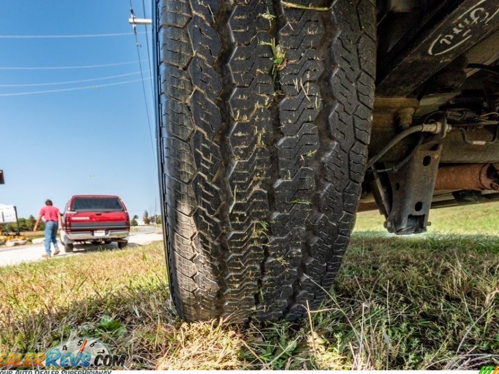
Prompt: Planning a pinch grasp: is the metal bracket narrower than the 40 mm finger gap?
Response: no

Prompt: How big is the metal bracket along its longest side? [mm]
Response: about 191 mm

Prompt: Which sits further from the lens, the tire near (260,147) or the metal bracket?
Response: the metal bracket

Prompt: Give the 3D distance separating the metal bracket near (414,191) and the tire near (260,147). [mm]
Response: about 374 mm

